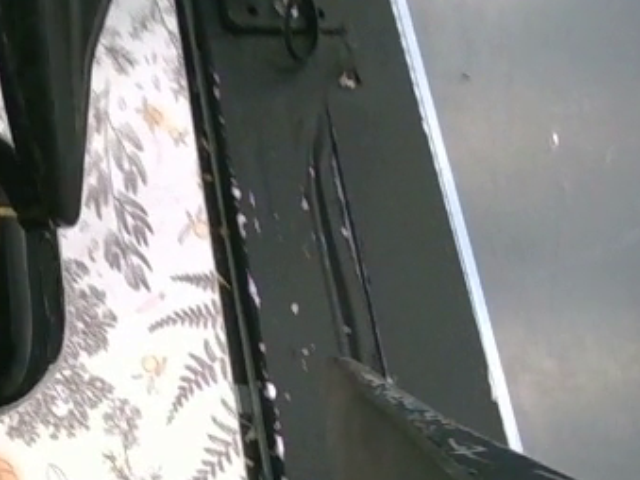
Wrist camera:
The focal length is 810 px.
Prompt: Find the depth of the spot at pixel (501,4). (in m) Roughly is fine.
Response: Its depth is about 0.54 m.

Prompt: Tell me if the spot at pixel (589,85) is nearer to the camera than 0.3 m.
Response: No.

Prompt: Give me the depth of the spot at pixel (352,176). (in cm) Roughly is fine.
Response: 44 cm from the camera.

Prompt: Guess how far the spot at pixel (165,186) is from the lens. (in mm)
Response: Roughly 396 mm from the viewpoint.

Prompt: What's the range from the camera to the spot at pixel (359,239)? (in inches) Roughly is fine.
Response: It's about 17 in away.

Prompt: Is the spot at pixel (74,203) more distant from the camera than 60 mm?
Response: Yes.

